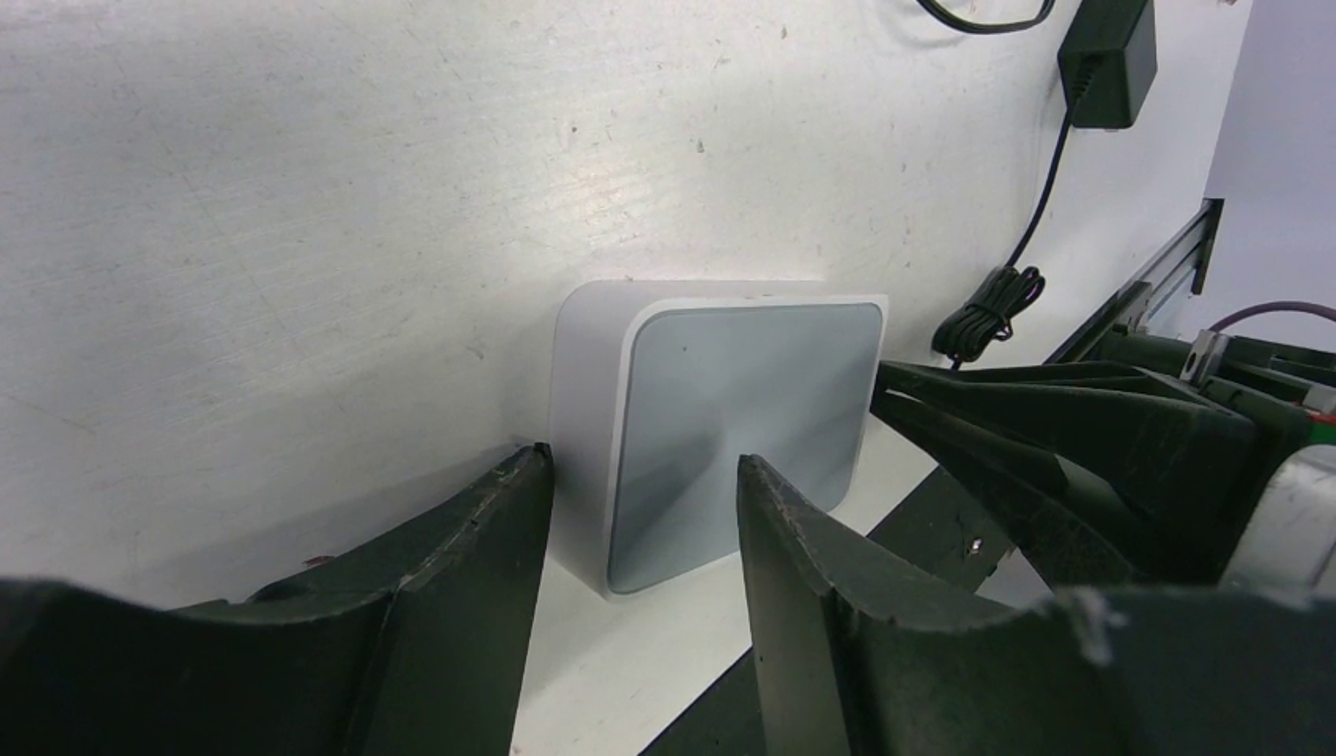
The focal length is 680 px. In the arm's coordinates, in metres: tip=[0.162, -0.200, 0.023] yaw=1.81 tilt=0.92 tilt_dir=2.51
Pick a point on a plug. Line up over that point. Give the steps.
Plug: at (1106, 54)
Spot straight below the gripper: (640, 464)
Gap right in the image ≈ 0.251 m
Gap up in the image ≈ 0.101 m
Image right, in the arm's axes = (cos(yaw), sin(yaw)) = (cos(1.81), sin(1.81)) = (-0.237, 0.972)
Image up, in the arm's axes = (-sin(yaw), cos(yaw)) = (-0.972, -0.237)
Move = gap right * image right + gap up * image up = 0.251 * (-0.237, 0.972) + 0.101 * (-0.972, -0.237) = (-0.158, 0.220) m
New position = tip + move = (0.162, -0.200) + (-0.158, 0.220) = (0.004, 0.020) m
Distance to move = sqrt((-0.158)^2 + 0.220^2) = 0.271 m
Lined up before moving (within 0.02 m)? 0.271 >= 0.02, so no
